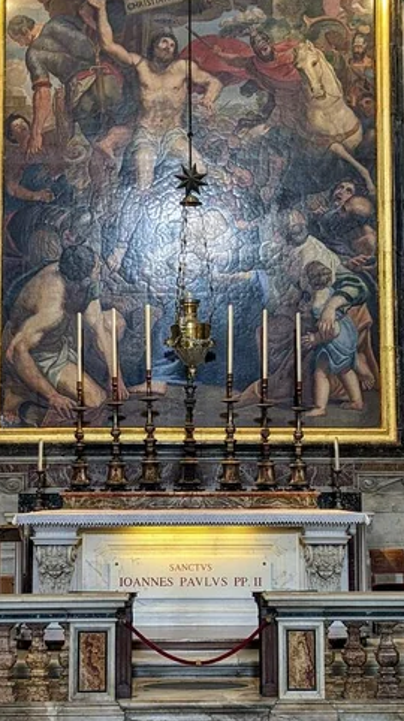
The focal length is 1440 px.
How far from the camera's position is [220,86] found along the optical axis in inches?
579

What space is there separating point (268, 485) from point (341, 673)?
7.37 ft

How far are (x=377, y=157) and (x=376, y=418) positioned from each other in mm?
2648

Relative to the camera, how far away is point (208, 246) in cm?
1454

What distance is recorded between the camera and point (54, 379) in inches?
559

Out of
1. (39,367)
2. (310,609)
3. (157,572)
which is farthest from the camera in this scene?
(39,367)

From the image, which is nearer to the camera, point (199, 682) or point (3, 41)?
point (199, 682)

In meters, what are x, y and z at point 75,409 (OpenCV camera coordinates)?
(-1.15, 0.44, 13.09)

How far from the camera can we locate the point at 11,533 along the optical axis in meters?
11.4

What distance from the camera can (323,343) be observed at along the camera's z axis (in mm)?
14357

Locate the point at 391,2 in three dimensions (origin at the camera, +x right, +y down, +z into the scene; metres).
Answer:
(1.95, -3.70, 14.80)

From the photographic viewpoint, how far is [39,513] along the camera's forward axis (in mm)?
11435

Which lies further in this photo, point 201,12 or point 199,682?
point 201,12

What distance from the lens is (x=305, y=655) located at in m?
9.52

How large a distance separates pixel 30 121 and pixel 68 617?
662 centimetres

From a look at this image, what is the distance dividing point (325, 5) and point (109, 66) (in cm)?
233

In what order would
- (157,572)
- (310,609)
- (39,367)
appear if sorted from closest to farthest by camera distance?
1. (310,609)
2. (157,572)
3. (39,367)

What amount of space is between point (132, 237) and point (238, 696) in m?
5.97

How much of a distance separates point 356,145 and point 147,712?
7.16 meters

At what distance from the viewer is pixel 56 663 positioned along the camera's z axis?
36.4 ft

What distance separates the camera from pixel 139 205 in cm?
1453

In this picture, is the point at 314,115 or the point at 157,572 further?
the point at 314,115

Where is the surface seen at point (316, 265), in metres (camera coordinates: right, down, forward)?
(1.15, -0.96, 14.51)
